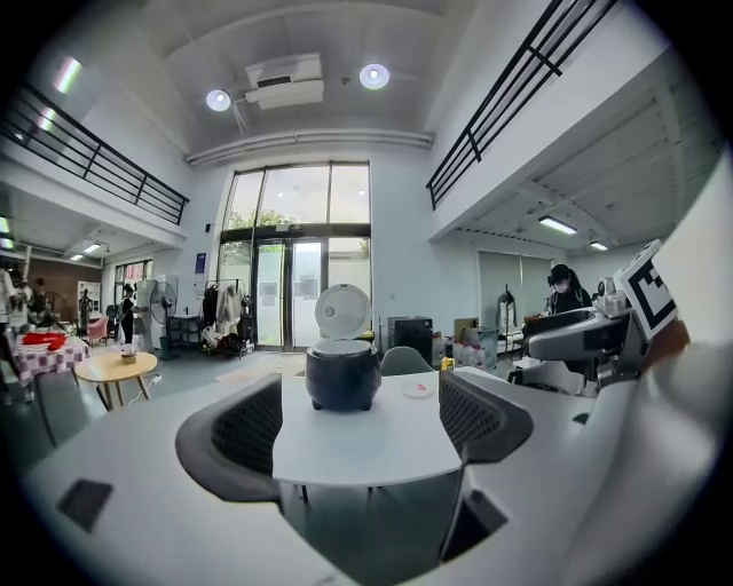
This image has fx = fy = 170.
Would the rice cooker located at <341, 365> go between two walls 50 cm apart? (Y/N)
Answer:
Y
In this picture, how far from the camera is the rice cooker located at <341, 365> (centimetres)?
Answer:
55.1
